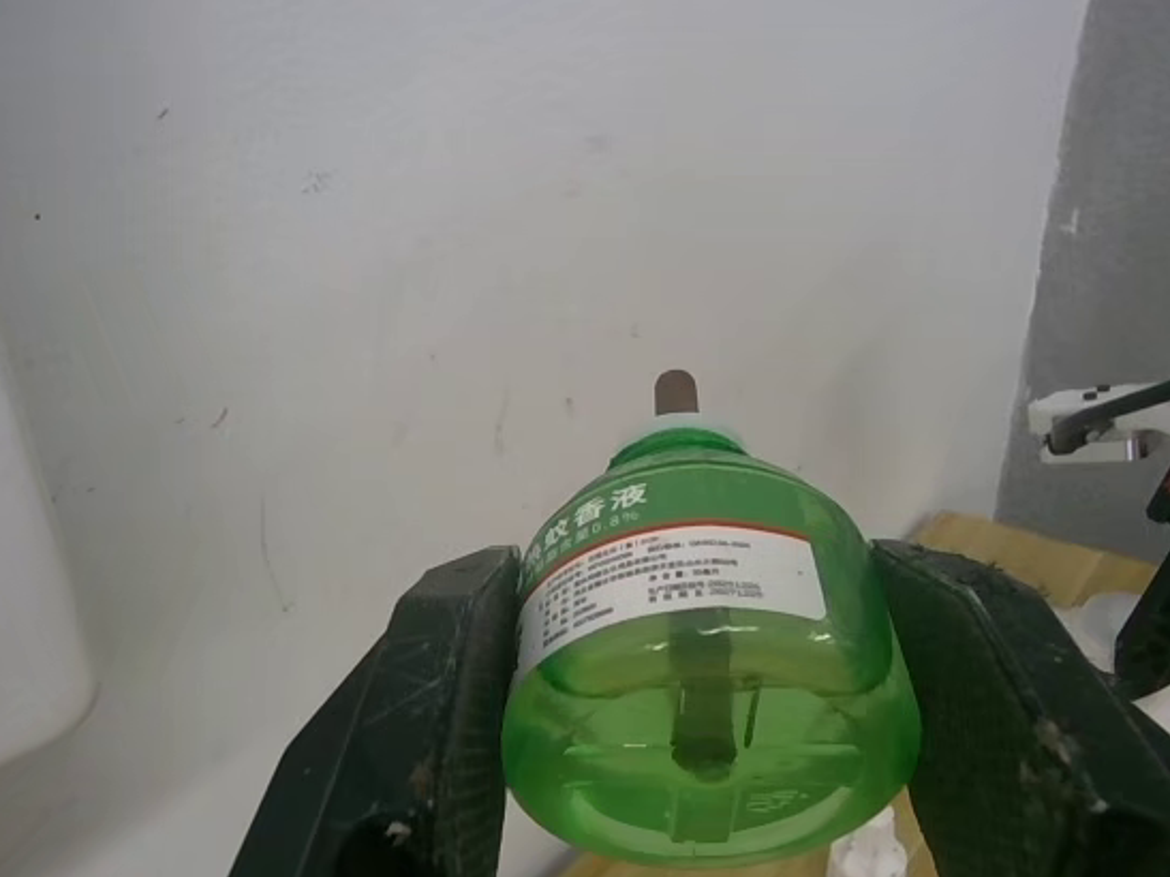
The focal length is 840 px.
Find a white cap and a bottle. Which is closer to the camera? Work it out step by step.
White cap: at (867, 867), depth ≈ 32.7 cm
Bottle: at (715, 711), depth ≈ 7.8 cm
Compare the depths: 7.8 < 32.7
Closer to the camera: bottle
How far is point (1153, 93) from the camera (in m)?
0.549
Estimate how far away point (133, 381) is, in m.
0.186
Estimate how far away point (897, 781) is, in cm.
8.3
